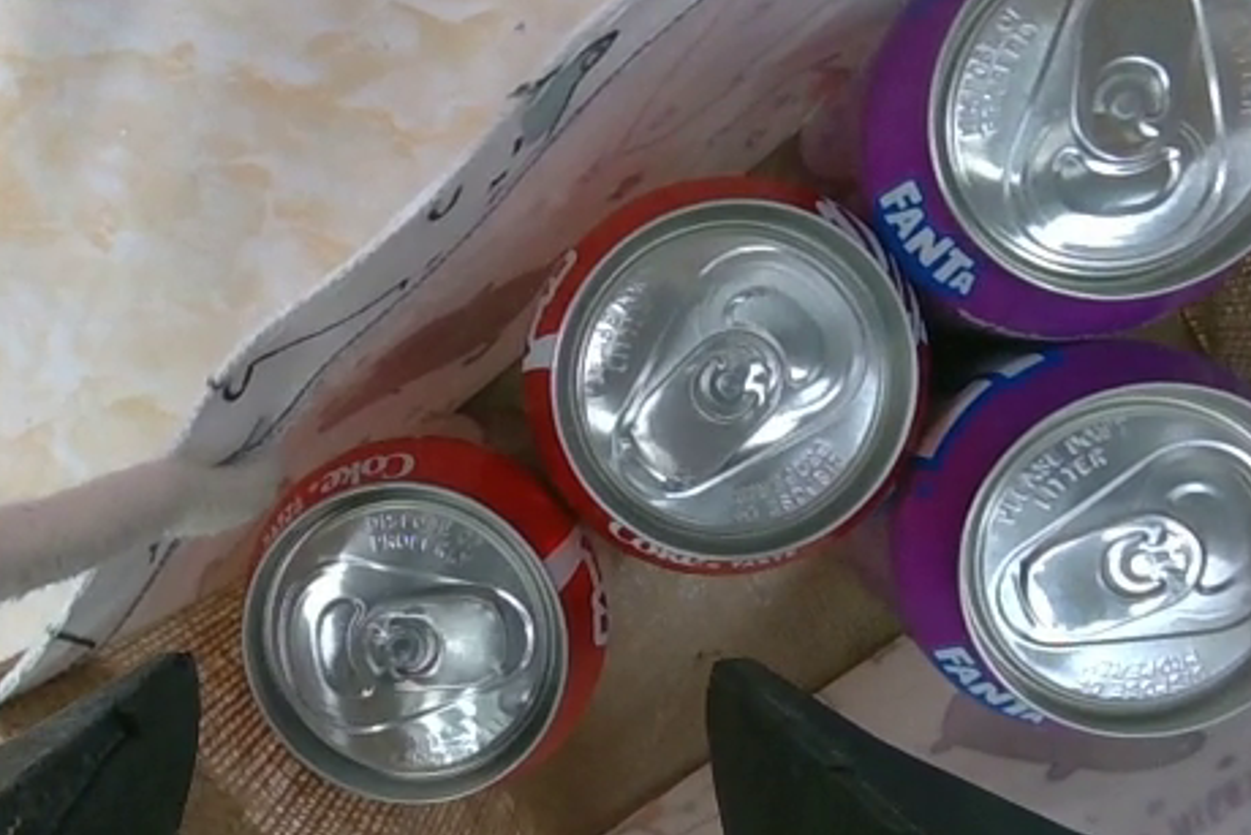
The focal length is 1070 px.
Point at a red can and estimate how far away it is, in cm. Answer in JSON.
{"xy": [422, 635], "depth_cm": 17.1}
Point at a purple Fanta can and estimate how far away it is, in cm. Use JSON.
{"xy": [1100, 110], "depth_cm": 14.7}
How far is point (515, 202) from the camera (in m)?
0.152
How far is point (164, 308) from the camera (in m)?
0.288
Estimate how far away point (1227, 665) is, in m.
0.159
